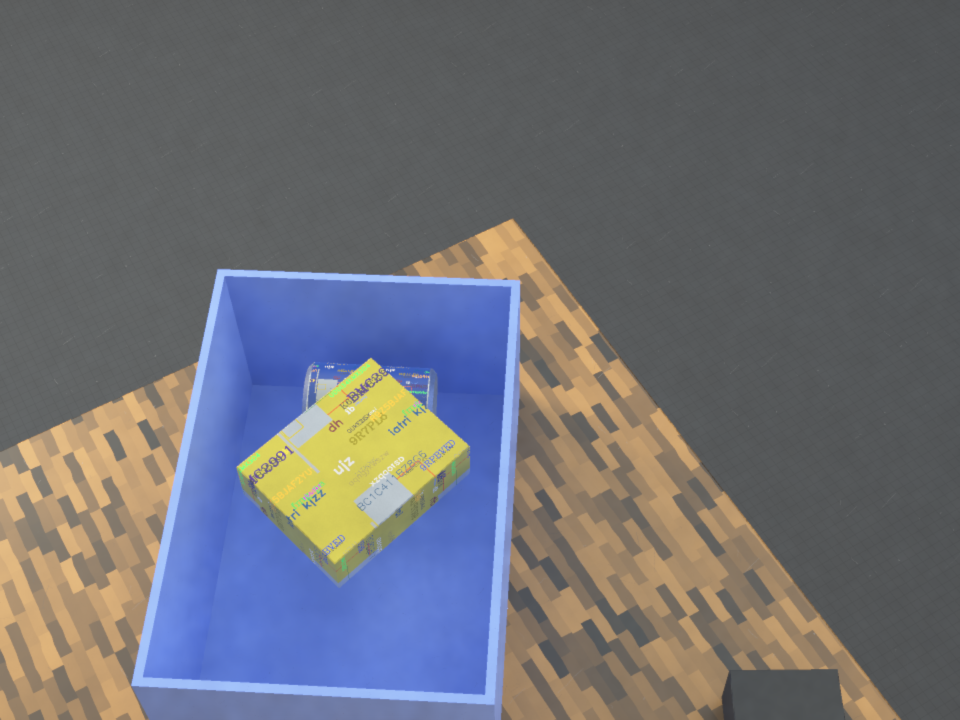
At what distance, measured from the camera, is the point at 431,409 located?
1.260 meters

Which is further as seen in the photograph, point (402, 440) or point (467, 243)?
point (467, 243)

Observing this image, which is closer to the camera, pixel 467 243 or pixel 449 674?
pixel 449 674

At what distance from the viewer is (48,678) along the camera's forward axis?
125.7cm

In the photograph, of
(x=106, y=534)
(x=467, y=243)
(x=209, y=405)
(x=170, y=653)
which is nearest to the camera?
(x=170, y=653)

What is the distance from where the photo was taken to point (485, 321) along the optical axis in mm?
1314

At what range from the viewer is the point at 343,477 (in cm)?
116.5

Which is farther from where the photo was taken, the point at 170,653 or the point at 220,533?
the point at 220,533

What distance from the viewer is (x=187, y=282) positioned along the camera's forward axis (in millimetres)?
2524

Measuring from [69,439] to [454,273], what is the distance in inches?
15.91

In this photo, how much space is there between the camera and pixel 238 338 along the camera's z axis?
1.349 m

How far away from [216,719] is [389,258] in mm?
1497

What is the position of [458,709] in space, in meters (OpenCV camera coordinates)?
(-0.015, 0.249, 1.068)

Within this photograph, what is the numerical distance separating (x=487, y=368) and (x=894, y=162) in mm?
1508

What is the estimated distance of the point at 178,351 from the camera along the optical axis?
2.442 meters

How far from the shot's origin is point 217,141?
106.63 inches

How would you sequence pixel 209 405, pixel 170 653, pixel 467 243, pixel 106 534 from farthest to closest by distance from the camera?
1. pixel 467 243
2. pixel 106 534
3. pixel 209 405
4. pixel 170 653

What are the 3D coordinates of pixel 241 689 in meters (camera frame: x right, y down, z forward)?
(-0.170, 0.235, 1.067)

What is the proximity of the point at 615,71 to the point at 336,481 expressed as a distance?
1782mm

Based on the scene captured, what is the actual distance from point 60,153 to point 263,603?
5.343 feet

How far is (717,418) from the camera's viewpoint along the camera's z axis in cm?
234.6

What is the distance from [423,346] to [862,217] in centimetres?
143.4

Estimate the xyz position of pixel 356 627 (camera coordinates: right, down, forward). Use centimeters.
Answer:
(-10.5, 22.8, 127.4)
